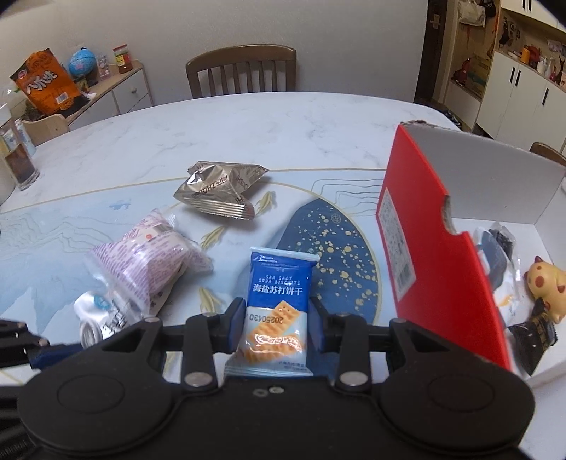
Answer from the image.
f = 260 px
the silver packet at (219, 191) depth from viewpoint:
24 cm
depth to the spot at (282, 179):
31 cm
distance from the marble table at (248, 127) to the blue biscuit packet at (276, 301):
34 cm
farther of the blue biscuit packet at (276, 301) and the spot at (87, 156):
The spot at (87, 156)
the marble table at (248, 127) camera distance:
40 cm
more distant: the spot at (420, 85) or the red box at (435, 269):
The spot at (420, 85)
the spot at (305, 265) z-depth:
16 cm
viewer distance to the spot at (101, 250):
17 cm
